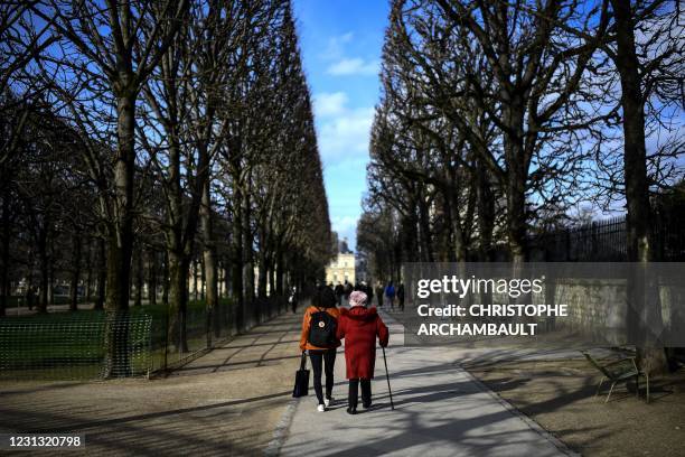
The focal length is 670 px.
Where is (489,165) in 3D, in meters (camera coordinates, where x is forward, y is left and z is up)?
(17.17, -3.78, 1.62)

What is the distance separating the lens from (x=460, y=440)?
7203 mm

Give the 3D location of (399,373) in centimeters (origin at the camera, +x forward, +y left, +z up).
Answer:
(1276, -108, -276)

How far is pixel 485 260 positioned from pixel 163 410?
22.2m

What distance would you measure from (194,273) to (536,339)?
46139 millimetres

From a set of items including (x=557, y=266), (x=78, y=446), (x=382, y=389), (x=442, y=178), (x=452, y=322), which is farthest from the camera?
(x=442, y=178)

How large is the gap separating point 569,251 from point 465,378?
9614 mm

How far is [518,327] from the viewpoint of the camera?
20.7m

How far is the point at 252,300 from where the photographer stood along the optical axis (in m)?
28.8

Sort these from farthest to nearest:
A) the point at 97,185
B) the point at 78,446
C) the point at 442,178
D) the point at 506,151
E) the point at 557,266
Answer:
1. the point at 442,178
2. the point at 557,266
3. the point at 506,151
4. the point at 97,185
5. the point at 78,446

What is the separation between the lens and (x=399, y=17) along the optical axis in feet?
58.1

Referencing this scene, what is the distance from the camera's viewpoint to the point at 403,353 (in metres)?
16.7

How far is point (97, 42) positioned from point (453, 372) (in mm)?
10225

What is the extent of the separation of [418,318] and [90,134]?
19290 mm

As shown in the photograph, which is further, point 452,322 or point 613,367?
point 452,322

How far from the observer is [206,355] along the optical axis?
17.5 m

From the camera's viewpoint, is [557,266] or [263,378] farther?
[557,266]

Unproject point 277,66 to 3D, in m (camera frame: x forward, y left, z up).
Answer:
(25.30, 2.47, 6.11)

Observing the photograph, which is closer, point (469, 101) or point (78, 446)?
point (78, 446)

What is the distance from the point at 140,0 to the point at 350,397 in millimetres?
6935

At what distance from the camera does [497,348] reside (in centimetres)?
1728

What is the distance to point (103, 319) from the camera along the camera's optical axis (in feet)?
43.9

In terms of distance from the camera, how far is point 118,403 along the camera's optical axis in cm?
995
